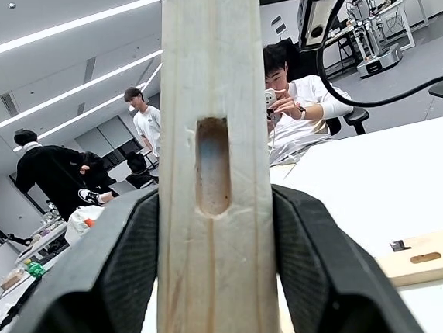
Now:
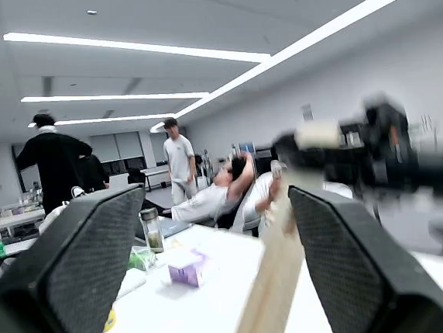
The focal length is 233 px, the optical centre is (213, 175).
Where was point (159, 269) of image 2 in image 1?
hidden
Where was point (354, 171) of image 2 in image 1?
moved
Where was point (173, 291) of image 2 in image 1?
hidden
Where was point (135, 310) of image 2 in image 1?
hidden
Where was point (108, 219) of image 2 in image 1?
on the gripper
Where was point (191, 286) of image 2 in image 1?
hidden
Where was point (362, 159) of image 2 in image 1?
moved
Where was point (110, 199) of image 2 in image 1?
on the gripper
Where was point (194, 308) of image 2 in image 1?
hidden
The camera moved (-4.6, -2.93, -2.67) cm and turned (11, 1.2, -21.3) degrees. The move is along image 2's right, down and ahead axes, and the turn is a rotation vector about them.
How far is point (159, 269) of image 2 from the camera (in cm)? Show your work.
Same point in image 1: hidden, so can't triangulate
Depth by eye ≈ 79.5 cm
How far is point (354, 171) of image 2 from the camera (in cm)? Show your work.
Same point in image 1: it moved, so can't triangulate
Depth by eye ≈ 22.9 cm
